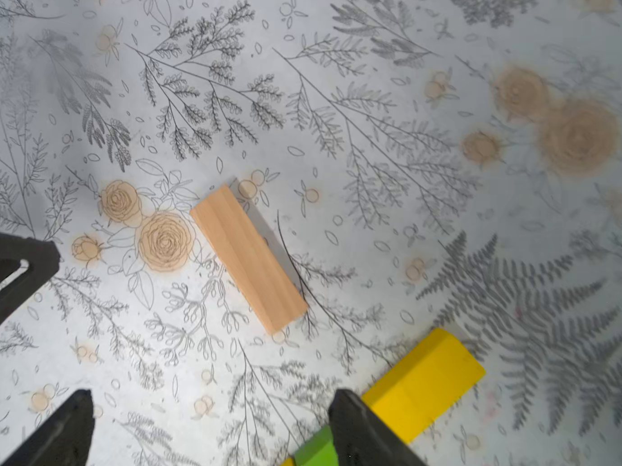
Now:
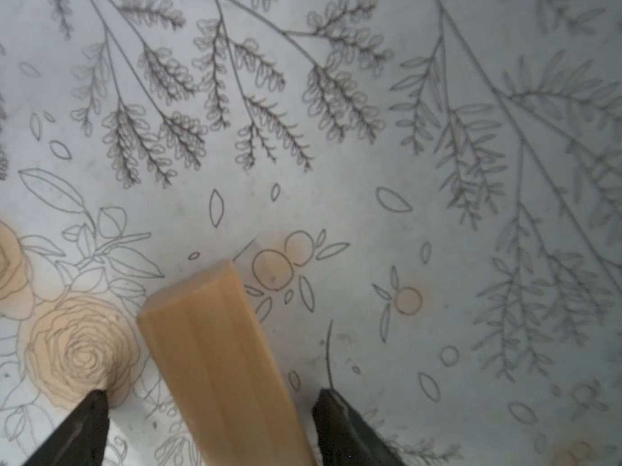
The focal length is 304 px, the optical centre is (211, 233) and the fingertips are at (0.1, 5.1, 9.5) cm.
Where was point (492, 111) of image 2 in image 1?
[330, 109]
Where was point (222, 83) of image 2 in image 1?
[216, 114]
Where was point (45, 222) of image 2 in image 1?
[147, 181]
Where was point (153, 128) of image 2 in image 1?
[190, 135]
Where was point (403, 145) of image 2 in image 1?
[295, 127]
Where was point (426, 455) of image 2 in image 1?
[338, 276]
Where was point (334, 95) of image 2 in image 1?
[263, 112]
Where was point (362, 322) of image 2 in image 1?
[292, 208]
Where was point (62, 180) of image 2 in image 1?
[153, 162]
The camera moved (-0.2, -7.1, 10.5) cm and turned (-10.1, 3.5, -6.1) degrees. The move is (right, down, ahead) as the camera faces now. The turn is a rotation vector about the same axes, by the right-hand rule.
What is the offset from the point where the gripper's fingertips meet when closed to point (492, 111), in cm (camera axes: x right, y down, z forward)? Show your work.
Same point in image 1: (330, 109)
Lens distortion: small
With the camera's turn undone = (330, 109) rotated by (10.1, -3.5, 6.1) degrees = (335, 59)
Shift in x = 335 − 492 = -157 px
Pixels from centre = 335 − 211 = 124 px
Depth = (focal length × move right − pixels from centre × move ahead) / shift = (304 × (-0.2) − 124 × 10.5) / (-157) = (-60.8 − 1302) / (-157) = -1362.8 / (-157) = 8.7 cm
Right of the camera ≈ 8.0 cm
Down from the camera ≈ -3.2 cm
Offset = (right, down, depth) − fingertips = (8.0, -3.2, 8.7) − (0.1, 5.1, 9.5) = (7.9, -8.3, -0.8) cm
Is that point where the fingertips would close? no
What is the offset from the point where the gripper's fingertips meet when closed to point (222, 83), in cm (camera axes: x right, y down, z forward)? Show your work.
Same point in image 1: (216, 114)
Lens distortion: small, but non-square pixels can throw off triangulation
Depth ≈ 8.2 cm
Right of the camera ≈ 0.3 cm
Down from the camera ≈ -3.8 cm
Offset = (right, down, depth) − fingertips = (0.3, -3.8, 8.2) − (0.1, 5.1, 9.5) = (0.2, -8.9, -1.3) cm
Is that point where the fingertips would close? no
